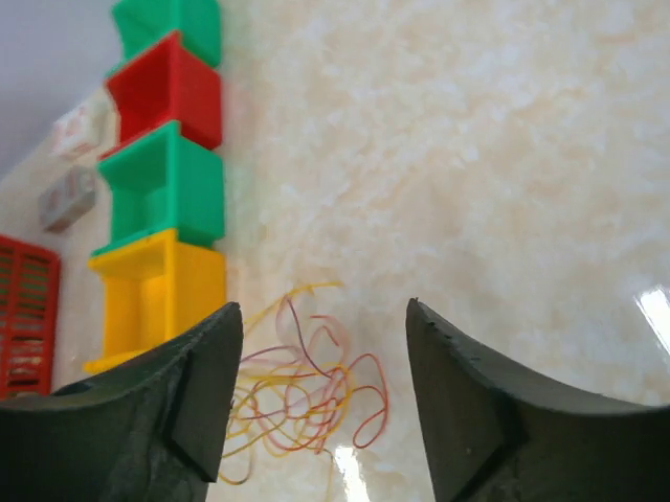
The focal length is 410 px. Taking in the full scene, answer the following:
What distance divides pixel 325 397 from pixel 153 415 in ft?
1.004

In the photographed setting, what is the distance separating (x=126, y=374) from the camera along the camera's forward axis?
0.270 ft

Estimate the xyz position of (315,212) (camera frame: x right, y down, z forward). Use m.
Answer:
(-0.019, -0.041, 0.408)

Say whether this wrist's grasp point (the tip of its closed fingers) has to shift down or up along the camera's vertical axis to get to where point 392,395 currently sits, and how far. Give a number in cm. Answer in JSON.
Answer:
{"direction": "down", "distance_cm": 9.4}

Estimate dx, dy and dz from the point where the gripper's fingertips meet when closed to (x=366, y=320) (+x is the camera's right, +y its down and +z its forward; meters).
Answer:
(0.031, 0.037, 0.207)

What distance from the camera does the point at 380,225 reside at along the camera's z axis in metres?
0.368

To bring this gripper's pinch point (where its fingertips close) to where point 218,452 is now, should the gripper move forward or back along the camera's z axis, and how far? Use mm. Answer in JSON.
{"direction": "back", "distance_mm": 33}

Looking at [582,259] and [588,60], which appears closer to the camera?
[582,259]

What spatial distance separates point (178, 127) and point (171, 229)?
115 mm

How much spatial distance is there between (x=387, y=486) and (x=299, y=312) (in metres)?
0.165

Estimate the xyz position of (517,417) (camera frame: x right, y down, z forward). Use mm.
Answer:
(29, 26, 64)

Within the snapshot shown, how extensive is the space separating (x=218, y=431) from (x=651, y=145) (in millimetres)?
320

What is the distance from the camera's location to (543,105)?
1.039ft

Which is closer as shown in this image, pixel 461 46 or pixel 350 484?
pixel 350 484

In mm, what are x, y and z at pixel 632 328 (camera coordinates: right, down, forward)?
(191, 48, 260)

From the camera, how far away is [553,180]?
0.303 metres

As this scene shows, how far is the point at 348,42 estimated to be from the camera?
432 mm

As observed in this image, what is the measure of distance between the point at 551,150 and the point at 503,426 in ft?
0.968

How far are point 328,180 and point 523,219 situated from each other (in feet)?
0.610

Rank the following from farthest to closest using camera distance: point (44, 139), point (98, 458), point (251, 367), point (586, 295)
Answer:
point (44, 139), point (251, 367), point (586, 295), point (98, 458)

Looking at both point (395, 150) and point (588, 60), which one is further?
point (395, 150)

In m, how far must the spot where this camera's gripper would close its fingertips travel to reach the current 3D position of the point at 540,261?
0.212

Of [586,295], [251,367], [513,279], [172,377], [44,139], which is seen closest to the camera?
[172,377]

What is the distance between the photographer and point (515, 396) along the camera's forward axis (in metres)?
0.070

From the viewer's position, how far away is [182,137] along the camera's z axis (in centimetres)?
45.7

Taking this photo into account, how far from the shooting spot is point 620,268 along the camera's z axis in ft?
0.887

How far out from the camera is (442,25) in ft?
1.239
